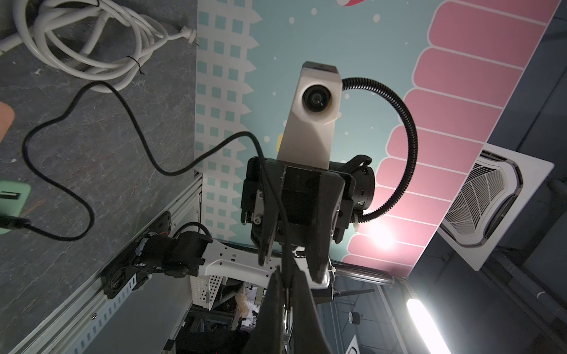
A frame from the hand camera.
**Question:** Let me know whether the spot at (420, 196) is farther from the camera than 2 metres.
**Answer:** No

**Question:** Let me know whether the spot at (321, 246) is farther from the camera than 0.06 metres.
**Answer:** Yes

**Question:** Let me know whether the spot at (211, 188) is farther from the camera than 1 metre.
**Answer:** No

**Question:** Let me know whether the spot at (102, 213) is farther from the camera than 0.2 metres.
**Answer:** Yes

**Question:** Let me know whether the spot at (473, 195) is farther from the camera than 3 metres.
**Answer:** No

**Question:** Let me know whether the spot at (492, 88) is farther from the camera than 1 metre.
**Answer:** No

